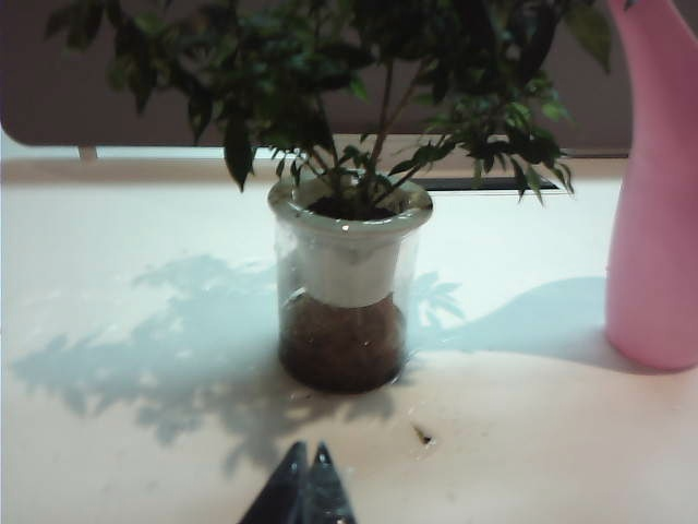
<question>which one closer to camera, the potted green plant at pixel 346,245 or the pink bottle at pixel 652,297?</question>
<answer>The potted green plant</answer>
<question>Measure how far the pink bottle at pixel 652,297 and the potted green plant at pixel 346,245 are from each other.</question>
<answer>24.8 centimetres</answer>
